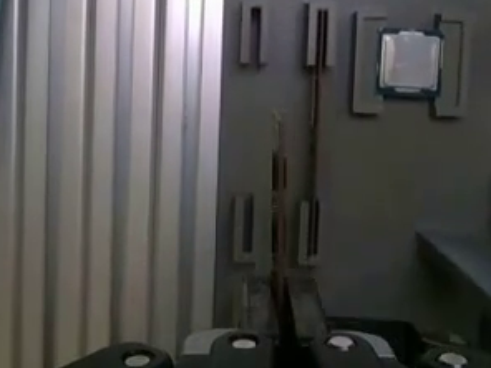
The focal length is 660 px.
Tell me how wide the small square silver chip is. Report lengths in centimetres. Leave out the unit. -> 3.4
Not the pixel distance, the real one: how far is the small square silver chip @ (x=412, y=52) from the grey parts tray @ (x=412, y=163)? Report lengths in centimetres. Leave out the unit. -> 6.5
